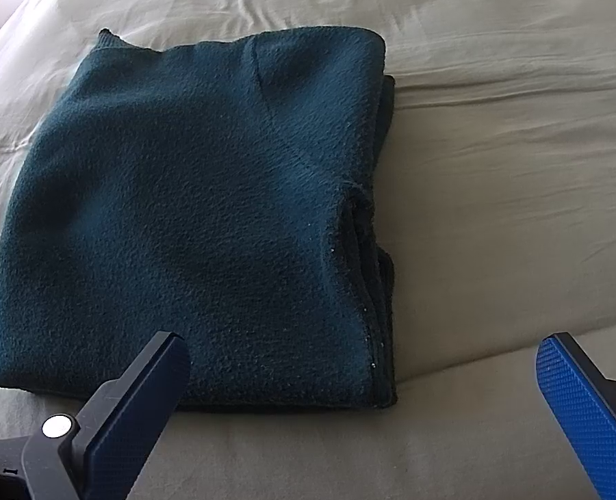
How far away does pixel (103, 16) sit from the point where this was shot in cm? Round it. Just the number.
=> 42
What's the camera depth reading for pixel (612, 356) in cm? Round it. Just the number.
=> 16
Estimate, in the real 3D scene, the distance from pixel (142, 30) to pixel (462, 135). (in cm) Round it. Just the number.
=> 35
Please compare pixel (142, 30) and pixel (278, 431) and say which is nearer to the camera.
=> pixel (278, 431)
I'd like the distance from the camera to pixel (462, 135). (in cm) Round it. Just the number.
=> 24
